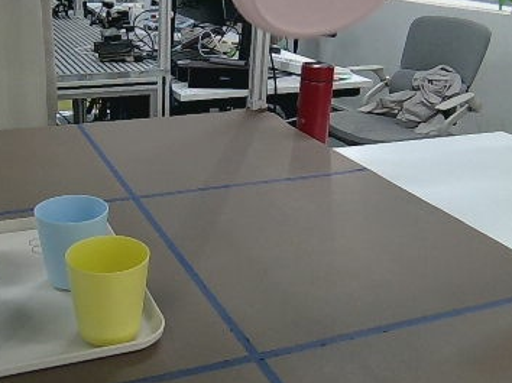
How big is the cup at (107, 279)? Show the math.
Physical span: about 10.1 cm
Edge pixels: (107, 236), (107, 344)
Span in pixels = 344 - 236 = 108 px
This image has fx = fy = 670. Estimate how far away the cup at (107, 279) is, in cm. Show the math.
Distance = focal length * physical span / span in pixels = 670 * 10.1 / 108 = 62.7 cm
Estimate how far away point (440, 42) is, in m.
2.979
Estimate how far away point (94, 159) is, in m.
1.115
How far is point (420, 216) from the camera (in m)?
0.927
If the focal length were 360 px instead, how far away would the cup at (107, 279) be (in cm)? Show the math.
Distance = focal length * physical span / span in pixels = 360 * 10.1 / 108 = 33.7 cm
